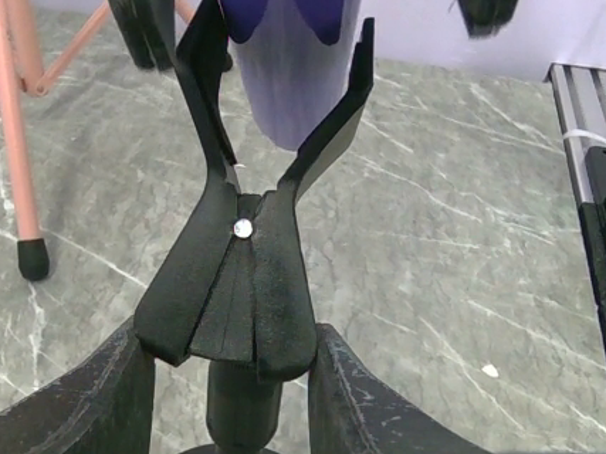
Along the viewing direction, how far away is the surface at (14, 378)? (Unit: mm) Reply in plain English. The surface at (14, 378) sits about 341 millimeters away.
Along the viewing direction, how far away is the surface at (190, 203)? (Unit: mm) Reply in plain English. The surface at (190, 203) sits about 480 millimeters away.
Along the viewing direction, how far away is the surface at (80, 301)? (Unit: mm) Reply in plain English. The surface at (80, 301) sits about 391 millimeters away.
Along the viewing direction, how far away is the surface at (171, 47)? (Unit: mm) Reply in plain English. The surface at (171, 47) sits about 81 millimeters away.
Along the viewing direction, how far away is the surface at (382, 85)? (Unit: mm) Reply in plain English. The surface at (382, 85) sits about 665 millimeters away.
